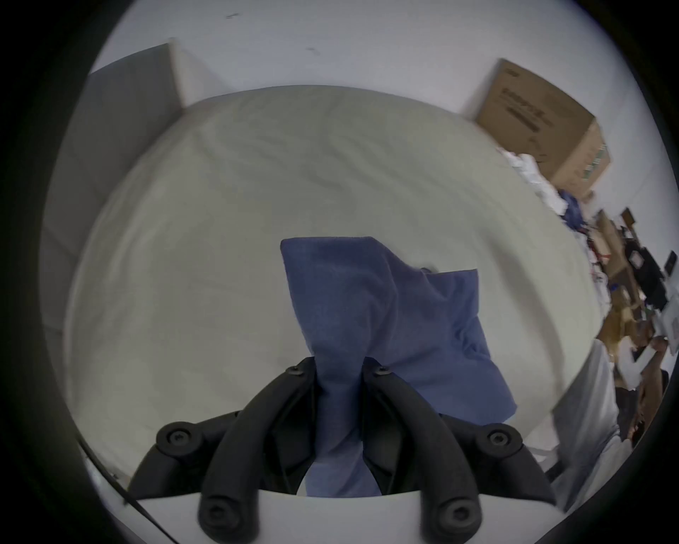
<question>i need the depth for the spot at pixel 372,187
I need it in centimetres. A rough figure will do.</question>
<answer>approximately 30 cm</answer>
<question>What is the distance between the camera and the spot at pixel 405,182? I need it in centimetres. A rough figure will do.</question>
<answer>approximately 32 cm</answer>
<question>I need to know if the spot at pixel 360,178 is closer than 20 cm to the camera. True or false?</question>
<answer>false</answer>
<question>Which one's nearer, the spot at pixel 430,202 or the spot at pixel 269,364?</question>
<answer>the spot at pixel 269,364</answer>
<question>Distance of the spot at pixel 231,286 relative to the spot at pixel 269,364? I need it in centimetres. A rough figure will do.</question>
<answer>approximately 9 cm</answer>
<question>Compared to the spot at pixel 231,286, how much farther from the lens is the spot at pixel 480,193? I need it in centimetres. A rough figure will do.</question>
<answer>approximately 15 cm</answer>
